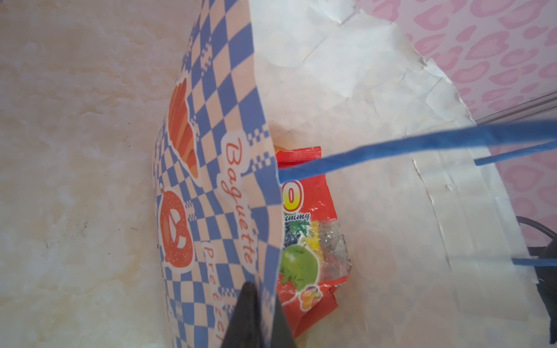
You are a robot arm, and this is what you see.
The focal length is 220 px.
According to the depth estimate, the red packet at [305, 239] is 21.7 cm from the camera.
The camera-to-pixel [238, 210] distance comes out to 8.7 cm.
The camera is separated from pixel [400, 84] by 17.4 cm.
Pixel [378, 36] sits 13.9 cm from the camera.
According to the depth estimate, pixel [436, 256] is 22.5 cm from the camera.
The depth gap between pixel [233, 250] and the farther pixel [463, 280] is 11.5 cm.
